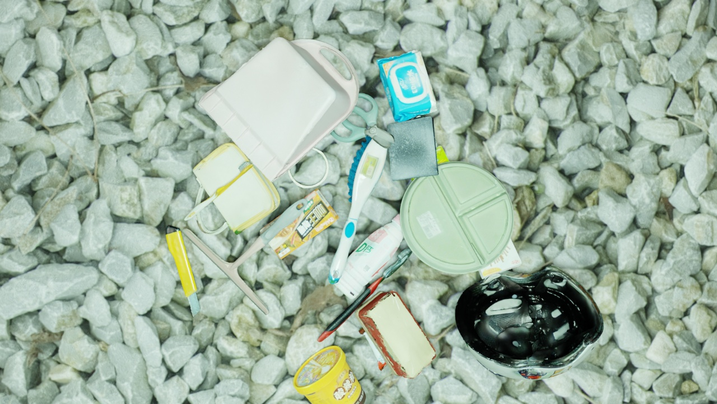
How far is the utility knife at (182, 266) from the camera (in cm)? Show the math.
Edges: (169, 226), (196, 315)
Actual size parallel to the image plane ≈ 19.3 cm
Apparent size = √((196 − 169)² + (315 − 226)²) = 93 px
Focal length ≈ 510 px
Depth = focal length × actual size / apparent size = 510 × 19.3 / 93 = 105.8 cm
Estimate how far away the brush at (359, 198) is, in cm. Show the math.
Edges: (378, 143), (331, 283)
Actual size parallel to the image plane ≈ 29.6 cm
Apparent size = √((378 − 331)² + (283 − 143)²) = 148 px
Depth = focal length × actual size / apparent size = 510 × 29.6 / 148 = 102.0 cm
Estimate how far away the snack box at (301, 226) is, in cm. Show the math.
Edges: (270, 247), (329, 203)
Actual size parallel to the image plane ≈ 14.8 cm
Apparent size = √((329 − 270)² + (247 − 203)²) = 74 px
Depth = focal length × actual size / apparent size = 510 × 14.8 / 74 = 102.0 cm
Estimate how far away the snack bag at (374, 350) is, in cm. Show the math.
Edges: (362, 328), (383, 368)
Actual size parallel to the image plane ≈ 9.6 cm
Apparent size = √((383 − 362)² + (368 − 328)²) = 45 px
Depth = focal length × actual size / apparent size = 510 × 9.6 / 45 = 108.8 cm
